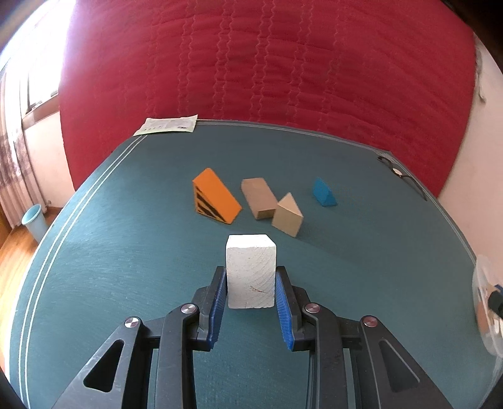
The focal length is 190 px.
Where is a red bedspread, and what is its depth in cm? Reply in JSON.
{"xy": [313, 64], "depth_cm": 37.2}
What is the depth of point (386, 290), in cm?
15.4
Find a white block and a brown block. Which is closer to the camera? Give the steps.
White block: at (250, 254), depth ≈ 11.1 cm
Brown block: at (261, 199), depth ≈ 21.0 cm
Compare the depths: 11.1 < 21.0
Answer: white block
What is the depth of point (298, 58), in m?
0.365
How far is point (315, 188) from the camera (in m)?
0.246
